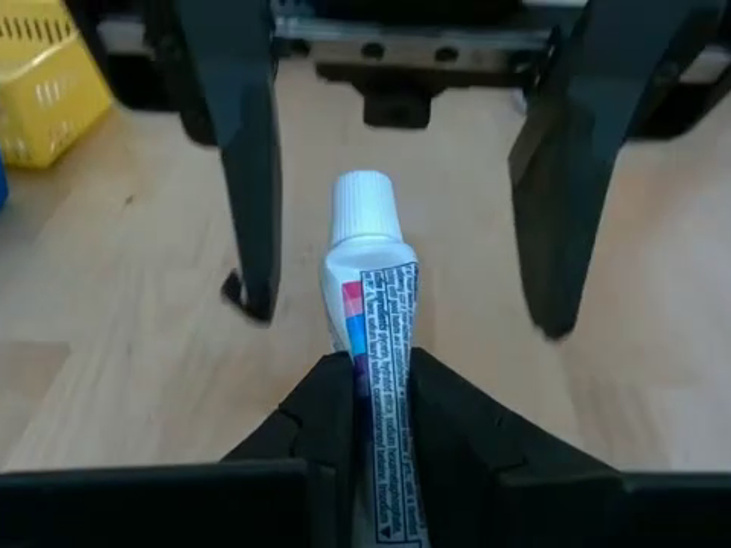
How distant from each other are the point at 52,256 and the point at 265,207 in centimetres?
16.5

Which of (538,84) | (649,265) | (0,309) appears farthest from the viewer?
(649,265)

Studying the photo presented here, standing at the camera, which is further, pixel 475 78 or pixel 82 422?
pixel 82 422

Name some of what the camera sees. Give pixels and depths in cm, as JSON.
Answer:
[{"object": "small white tube", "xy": [369, 282], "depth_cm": 10.6}]

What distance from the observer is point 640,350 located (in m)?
0.201

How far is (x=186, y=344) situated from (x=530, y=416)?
0.131m

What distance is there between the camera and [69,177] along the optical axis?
263mm

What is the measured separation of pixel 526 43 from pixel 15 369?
0.667 ft

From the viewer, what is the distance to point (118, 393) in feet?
0.565

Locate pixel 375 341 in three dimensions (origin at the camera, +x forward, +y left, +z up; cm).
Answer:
(10.0, -0.2, -1.4)

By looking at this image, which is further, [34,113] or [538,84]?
[34,113]

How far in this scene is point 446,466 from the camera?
74mm

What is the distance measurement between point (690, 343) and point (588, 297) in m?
0.041

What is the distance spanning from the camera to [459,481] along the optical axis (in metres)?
0.070

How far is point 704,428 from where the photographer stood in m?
0.178

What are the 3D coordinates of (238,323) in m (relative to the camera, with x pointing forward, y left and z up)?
(0.199, 0.052, -0.020)

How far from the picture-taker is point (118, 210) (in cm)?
24.5

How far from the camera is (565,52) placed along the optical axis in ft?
0.396
